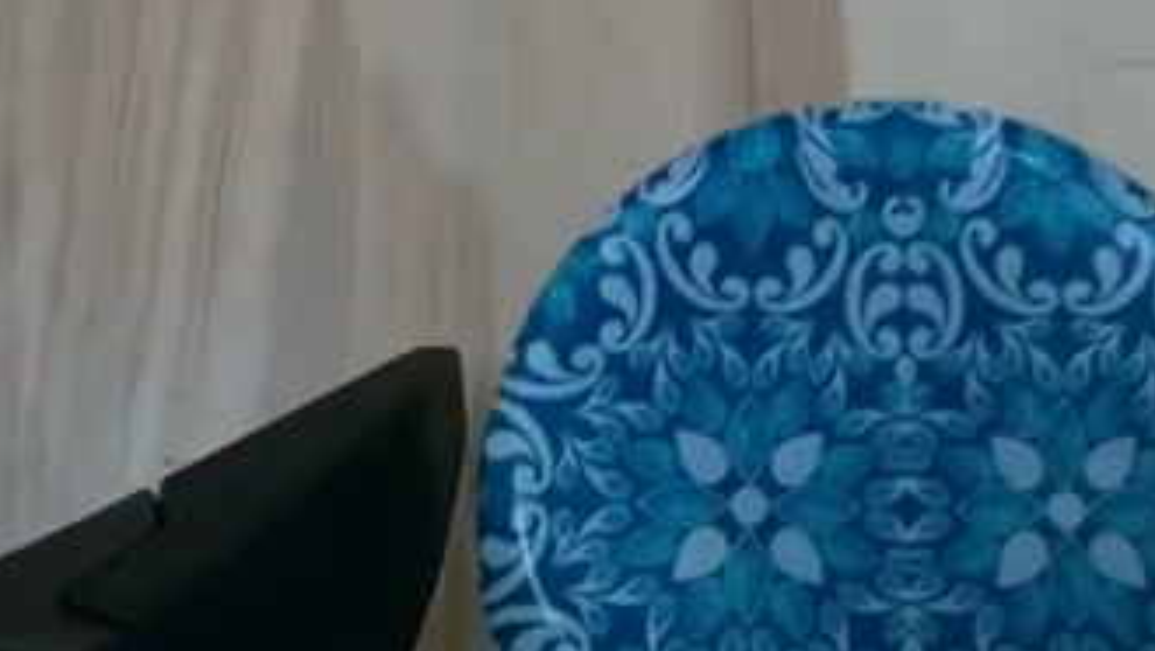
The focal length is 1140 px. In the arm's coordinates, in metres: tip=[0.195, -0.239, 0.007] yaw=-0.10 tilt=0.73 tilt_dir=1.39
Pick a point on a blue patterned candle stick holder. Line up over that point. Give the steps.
Blue patterned candle stick holder: at (908, 460)
Where the gripper would land: (836, 408)
Offset right in the picture ≈ 0.002 m
Offset up in the picture ≈ -0.009 m
Picture right, in the arm's axes = (cos(yaw), sin(yaw)) = (cos(-0.10), sin(-0.10)) = (0.995, -0.100)
Picture up, in the arm's axes = (-sin(yaw), cos(yaw)) = (0.100, 0.995)
Move = offset right × picture right + offset up × picture up = 0.002 × (0.995, -0.100) + (-0.009) × (0.100, 0.995) = (0.001, -0.009) m
New position = tip + move = (0.195, -0.239) + (0.001, -0.009) = (0.196, -0.248) m
Length of the move = √(0.001² + (-0.009)²) = 0.009 m
Already lined up (within 0.02 m)? 0.009 < 0.02, so yes
